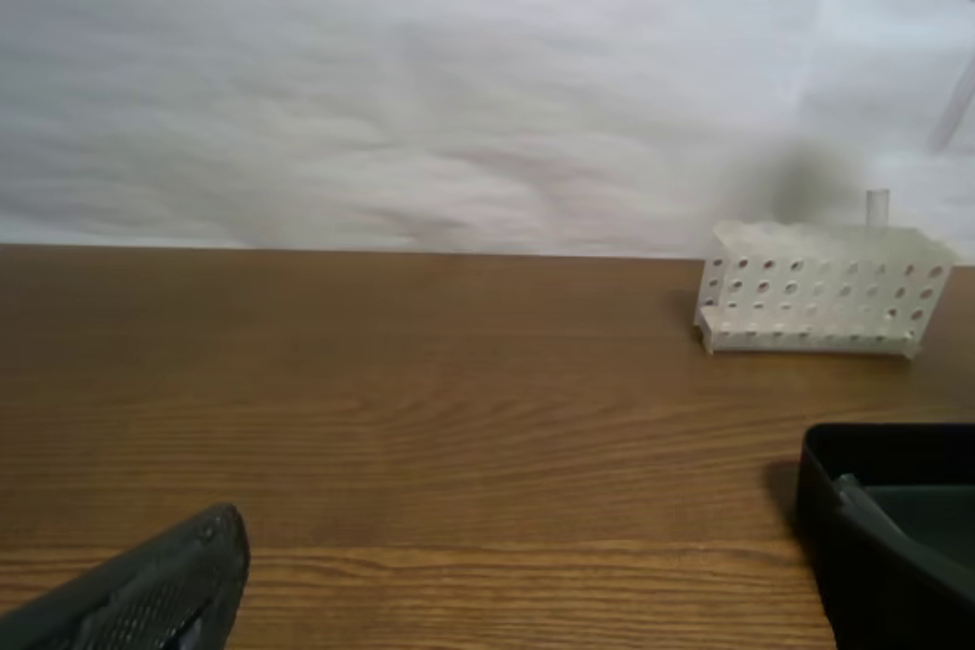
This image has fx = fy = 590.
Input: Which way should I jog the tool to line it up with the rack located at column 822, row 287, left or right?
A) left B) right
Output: B
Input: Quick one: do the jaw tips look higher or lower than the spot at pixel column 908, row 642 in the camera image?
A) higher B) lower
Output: A
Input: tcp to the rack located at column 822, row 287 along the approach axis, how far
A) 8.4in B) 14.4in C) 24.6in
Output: B
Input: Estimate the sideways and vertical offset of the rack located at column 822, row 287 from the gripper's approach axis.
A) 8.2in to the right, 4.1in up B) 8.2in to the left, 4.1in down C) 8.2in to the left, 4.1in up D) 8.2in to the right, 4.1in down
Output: D
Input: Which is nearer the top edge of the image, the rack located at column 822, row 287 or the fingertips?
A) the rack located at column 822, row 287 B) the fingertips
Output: A
